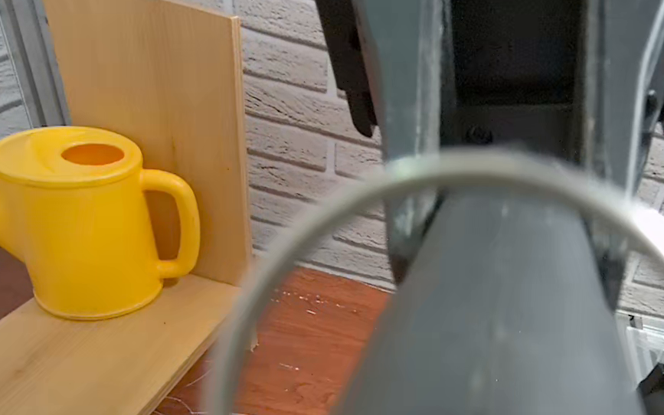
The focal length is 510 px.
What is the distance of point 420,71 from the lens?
0.096 metres

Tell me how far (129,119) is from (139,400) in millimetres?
212

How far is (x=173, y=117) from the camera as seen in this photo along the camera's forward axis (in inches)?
18.90

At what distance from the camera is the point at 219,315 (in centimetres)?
49.7

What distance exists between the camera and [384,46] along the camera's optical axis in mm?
101

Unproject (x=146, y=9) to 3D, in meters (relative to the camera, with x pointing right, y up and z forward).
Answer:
(-0.122, 0.126, 0.455)

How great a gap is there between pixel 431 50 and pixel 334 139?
0.586 metres

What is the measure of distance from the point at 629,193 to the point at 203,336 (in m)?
0.440

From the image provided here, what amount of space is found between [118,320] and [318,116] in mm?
314

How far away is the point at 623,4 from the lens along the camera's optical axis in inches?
3.49

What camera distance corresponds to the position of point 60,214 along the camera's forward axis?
17.59 inches

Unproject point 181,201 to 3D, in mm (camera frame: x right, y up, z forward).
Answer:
(-116, -1, 484)

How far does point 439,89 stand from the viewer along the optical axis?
9.6 centimetres

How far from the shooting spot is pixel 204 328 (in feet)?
1.578

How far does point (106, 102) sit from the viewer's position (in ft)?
1.637

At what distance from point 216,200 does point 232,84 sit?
9.8 cm

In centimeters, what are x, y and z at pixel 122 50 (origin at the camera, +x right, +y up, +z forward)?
(-14.6, 10.2, 47.5)
